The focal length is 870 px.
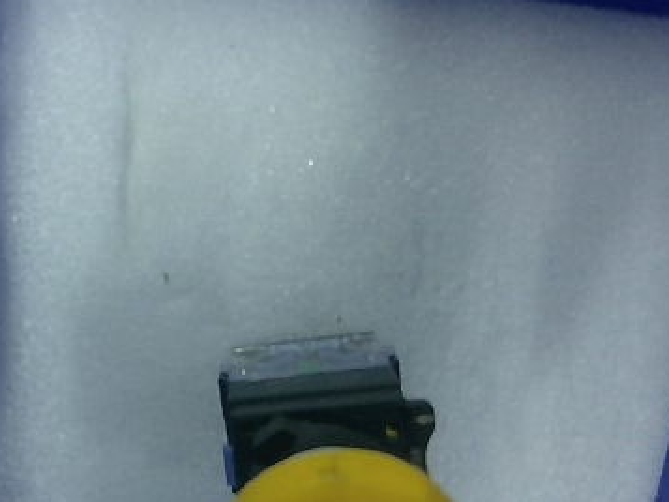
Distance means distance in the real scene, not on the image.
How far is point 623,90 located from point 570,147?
0.02 meters

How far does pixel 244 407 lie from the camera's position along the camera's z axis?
0.16 meters

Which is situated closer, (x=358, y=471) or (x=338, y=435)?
(x=358, y=471)

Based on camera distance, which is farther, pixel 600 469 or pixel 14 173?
pixel 600 469

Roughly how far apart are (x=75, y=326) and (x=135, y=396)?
2.1 cm

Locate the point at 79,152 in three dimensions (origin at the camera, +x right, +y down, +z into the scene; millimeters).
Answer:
(-55, -21, 182)

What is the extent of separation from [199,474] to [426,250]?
0.237 ft

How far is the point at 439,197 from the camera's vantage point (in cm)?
19.3

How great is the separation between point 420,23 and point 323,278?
2.28 inches

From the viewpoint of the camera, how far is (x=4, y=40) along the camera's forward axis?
0.582ft

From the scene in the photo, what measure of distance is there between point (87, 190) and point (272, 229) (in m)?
0.04

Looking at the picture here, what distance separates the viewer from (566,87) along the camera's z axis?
0.633 ft

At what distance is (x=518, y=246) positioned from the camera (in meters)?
0.20

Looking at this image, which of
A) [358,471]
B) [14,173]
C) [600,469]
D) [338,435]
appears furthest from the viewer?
[600,469]

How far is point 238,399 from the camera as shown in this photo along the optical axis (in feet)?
0.53

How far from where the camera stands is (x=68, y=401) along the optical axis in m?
0.19

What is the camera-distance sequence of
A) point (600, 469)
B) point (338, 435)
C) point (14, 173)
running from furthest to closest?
point (600, 469) > point (14, 173) > point (338, 435)

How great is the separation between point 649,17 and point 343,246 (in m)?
0.08

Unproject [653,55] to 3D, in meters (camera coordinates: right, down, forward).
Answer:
(0.067, -0.041, 0.194)

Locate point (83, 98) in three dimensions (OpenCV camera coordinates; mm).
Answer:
(-53, -33, 181)

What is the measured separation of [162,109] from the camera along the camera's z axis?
0.18m

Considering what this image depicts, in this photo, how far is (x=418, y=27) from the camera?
0.19 metres

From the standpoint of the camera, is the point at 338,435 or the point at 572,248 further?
the point at 572,248
